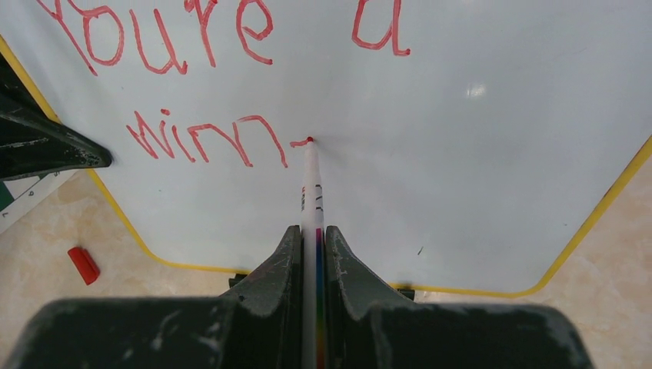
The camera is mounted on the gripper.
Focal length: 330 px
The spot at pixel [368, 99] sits 0.172 metres from the camera.
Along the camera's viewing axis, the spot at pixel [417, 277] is 0.277 metres out.
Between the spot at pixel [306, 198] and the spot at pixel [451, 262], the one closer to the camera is the spot at pixel [306, 198].
